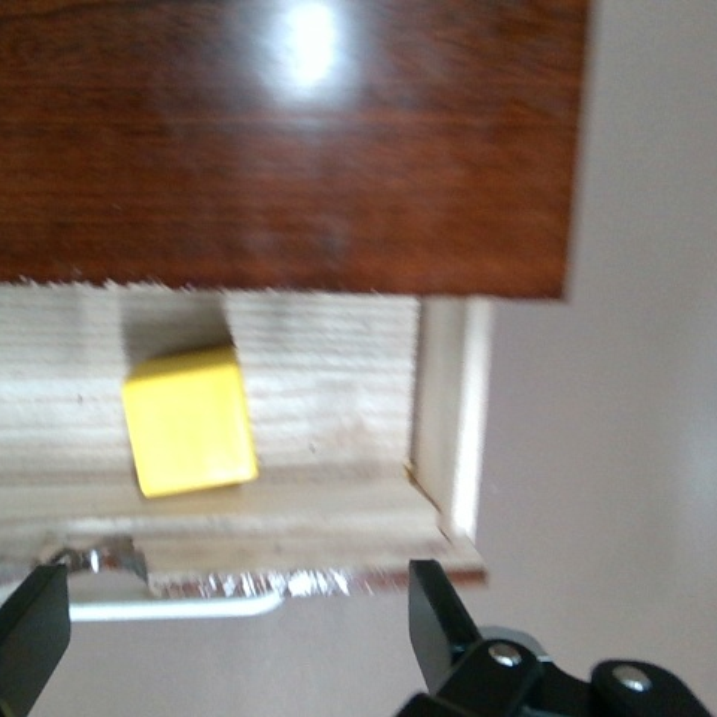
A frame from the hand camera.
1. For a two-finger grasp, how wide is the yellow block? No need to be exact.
2 inches
